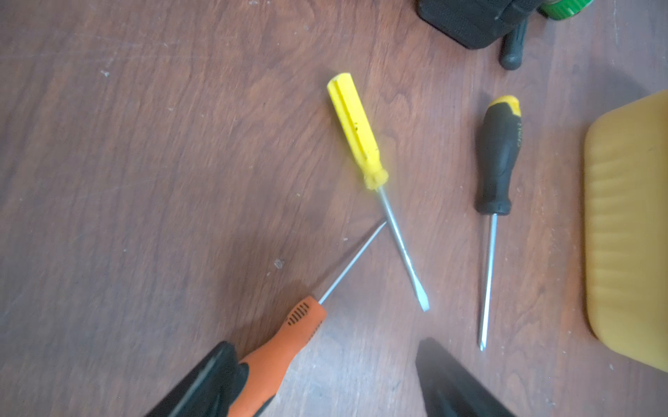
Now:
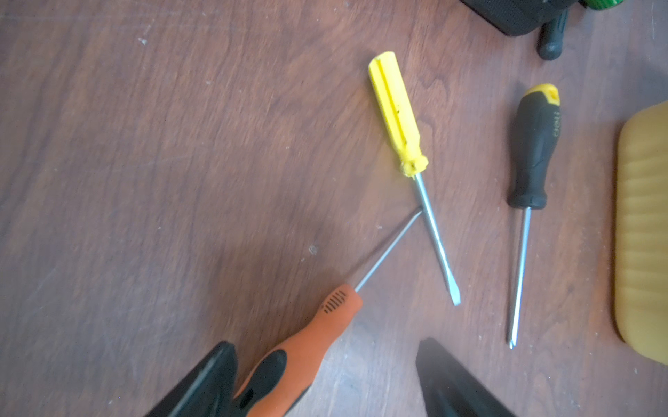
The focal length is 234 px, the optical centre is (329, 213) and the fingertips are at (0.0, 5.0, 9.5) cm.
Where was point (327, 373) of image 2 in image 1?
[296, 382]
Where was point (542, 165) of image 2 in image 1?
[506, 173]
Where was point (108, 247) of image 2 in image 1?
[74, 271]
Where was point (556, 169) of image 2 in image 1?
[522, 174]
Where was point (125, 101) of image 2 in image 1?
[89, 131]
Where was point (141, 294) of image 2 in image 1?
[107, 314]
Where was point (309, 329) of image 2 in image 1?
[273, 341]
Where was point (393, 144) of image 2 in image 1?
[355, 159]
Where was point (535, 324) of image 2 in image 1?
[506, 326]
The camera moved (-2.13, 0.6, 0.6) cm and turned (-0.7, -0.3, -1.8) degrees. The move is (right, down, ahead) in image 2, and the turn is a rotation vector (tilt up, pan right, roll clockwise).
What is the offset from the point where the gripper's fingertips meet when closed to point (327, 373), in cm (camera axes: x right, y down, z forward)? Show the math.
Match in image 1: (296, 382)
Lens distortion: small
With the camera's turn undone = (296, 382) rotated by (0.7, 0.3, 1.8) degrees = (292, 376)
Parallax in x = 292 - 327 = -35 px
Pixels from centre = 292 - 329 = -37 px
Depth = (focal length · move right - pixels from centre · move ahead) / parallax = (234 · (-2.13) - (-37) · 0.6) / (-35) = (-498.42 - (-22.2)) / (-35) = -476.22 / (-35) = 13.6 cm
Right of the camera ≈ -0.1 cm
Down from the camera ≈ 8.7 cm
Offset = (right, down, depth) - fingertips = (-0.1, 8.7, 13.6) - (0.0, 5.0, 9.5) = (-0.1, 3.7, 4.1) cm
Would closing now pinch that exact spot? no
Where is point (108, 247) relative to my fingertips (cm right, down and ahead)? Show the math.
Match in image 1: (74, 271)
Lens distortion: small
With the camera's turn undone = (74, 271) rotated by (0.7, 0.3, 1.8) degrees = (76, 260)
Parallax in x = 76 - 108 = -32 px
Pixels from centre = 76 - 329 = -253 px
Depth = (focal length · move right - pixels from centre · move ahead) / parallax = (234 · (-2.13) - (-253) · 0.6) / (-32) = (-498.42 - (-151.8)) / (-32) = -346.62 / (-32) = 10.8 cm
Right of the camera = (x - centre x) · depth / focal length = (108 - 329) · 10.8 / 234 = -10.2 cm
Down from the camera = (y - centre y) · depth / focal length = (247 - 213) · 10.8 / 234 = 1.6 cm
Offset = (right, down, depth) - fingertips = (-10.2, 1.6, 10.8) - (0.0, 5.0, 9.5) = (-10.2, -3.4, 1.3) cm
Would closing now pinch that exact spot? no
